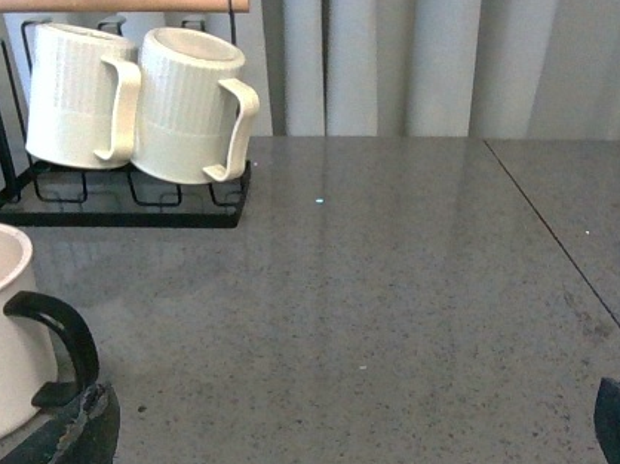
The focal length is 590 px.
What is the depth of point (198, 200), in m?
0.56
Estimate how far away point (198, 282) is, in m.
0.44
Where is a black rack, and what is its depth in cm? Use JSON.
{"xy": [48, 194], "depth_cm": 57.9}
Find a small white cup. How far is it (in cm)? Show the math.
Position in the image: (85, 80)
Opposite edges: (77, 166), (89, 30)
Apparent span = sqrt((89 - 77)**2 + (166 - 30)**2) = 137 px
Physical span ~ 10.3 cm
Distance = focal length * physical span / apparent span = 590 * 10.3 / 137 = 44.4 cm
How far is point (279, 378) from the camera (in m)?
0.34
